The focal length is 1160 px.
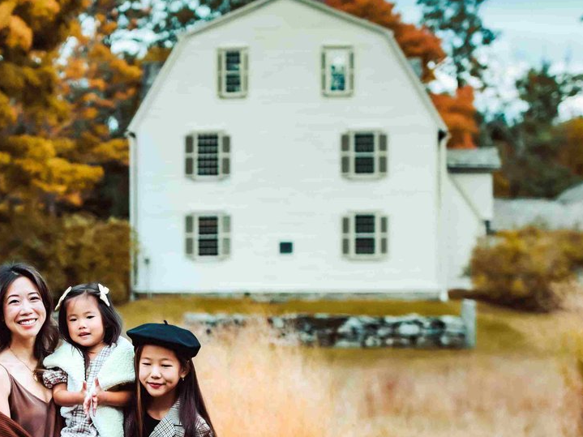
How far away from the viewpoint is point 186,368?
14.1ft

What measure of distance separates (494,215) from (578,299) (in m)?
32.8

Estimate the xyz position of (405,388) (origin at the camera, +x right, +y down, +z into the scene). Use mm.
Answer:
(1444, 2198, 15053)

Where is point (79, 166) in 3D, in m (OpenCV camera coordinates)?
(-3.52, -0.86, 19.01)

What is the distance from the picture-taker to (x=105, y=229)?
23.0 m

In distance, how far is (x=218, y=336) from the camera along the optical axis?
1021 cm

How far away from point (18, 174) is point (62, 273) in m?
2.90

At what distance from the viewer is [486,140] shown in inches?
2121

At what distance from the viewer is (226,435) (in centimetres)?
742

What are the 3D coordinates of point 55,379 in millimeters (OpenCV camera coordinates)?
(-859, 584, 4140)

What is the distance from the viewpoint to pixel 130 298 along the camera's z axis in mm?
26569

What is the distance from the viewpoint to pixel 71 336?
417cm

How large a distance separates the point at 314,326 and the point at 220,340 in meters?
13.3

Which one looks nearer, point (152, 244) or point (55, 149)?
point (55, 149)

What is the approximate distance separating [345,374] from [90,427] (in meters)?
12.4

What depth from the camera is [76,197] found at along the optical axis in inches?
832

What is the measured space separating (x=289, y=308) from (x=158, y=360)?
73.4 feet

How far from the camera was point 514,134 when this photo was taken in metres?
59.7

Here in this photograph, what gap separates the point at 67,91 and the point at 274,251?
22.7 ft
